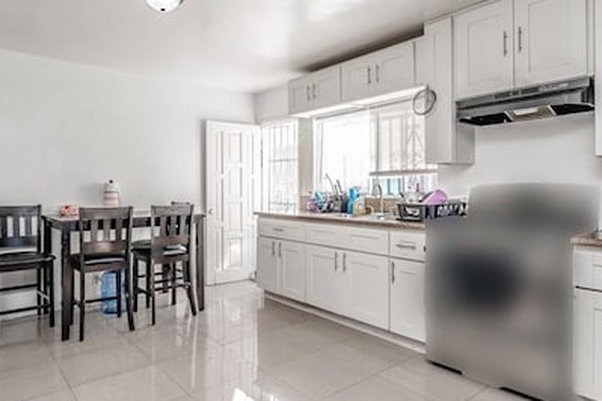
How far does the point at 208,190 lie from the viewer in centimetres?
500

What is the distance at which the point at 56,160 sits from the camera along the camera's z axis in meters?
4.00

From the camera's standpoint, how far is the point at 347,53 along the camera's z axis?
3.96m

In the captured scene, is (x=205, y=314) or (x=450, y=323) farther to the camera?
(x=205, y=314)

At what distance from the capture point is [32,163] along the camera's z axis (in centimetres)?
387

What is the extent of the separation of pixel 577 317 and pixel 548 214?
2.39 ft

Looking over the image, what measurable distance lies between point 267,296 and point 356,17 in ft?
9.46

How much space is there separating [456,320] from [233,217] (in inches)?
122

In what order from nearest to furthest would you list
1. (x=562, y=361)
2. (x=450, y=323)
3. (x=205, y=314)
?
(x=562, y=361)
(x=450, y=323)
(x=205, y=314)

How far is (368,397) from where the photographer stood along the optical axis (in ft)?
8.01

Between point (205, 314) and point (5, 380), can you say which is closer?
point (5, 380)

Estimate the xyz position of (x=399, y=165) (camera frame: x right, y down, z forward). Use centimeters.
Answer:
(87, -32, 383)

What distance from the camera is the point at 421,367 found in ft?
9.37

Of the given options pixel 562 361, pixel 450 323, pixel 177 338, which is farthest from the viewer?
pixel 177 338

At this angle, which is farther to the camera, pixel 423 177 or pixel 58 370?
pixel 423 177

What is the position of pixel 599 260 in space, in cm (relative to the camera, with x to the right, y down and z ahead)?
(150, 30, 221)

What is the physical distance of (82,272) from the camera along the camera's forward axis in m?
3.22

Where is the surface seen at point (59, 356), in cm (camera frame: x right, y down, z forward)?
(-167, 107, 292)

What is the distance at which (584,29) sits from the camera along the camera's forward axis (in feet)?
8.05

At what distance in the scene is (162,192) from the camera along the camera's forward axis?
4.73 metres

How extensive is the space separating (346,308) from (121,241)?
1.91m

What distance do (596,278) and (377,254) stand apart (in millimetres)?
1371

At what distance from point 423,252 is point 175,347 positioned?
6.20 feet
